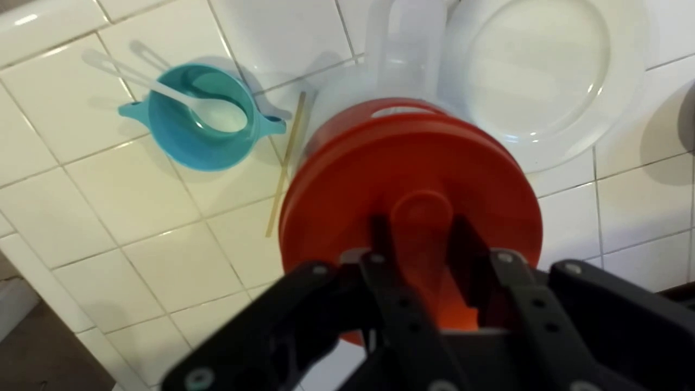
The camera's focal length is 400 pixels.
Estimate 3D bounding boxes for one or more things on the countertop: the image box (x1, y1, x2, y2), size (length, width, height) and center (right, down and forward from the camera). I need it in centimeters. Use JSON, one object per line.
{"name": "blue bowl", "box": [118, 64, 286, 171], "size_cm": [10.1, 9.9, 6.4], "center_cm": [-12.8, -8.1, 38.0]}

